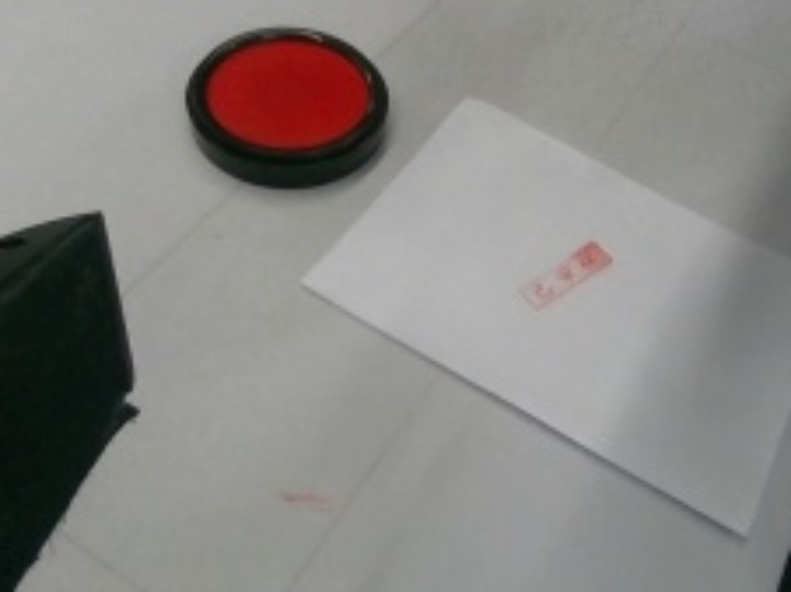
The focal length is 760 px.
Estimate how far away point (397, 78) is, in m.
0.292
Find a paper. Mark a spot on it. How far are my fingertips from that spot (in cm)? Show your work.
Where the fingertips would meet: at (471, 286), depth ≈ 10.8 cm
Paper: at (526, 267), depth ≈ 24.9 cm
Ahead = object depth − fingertip depth = 24.9 − 10.8 = 14.1 cm
Right of the fingertips ≈ 2.4 cm
Down from the fingertips ≈ -1.2 cm
Straight-line distance = √(ahead² + right² + down²) = √(14.1² + 2.4² + (-1.2)²) = 14.4 cm
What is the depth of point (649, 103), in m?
0.302
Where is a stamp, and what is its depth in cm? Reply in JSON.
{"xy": [589, 257], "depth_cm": 25.5}
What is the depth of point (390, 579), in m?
0.191
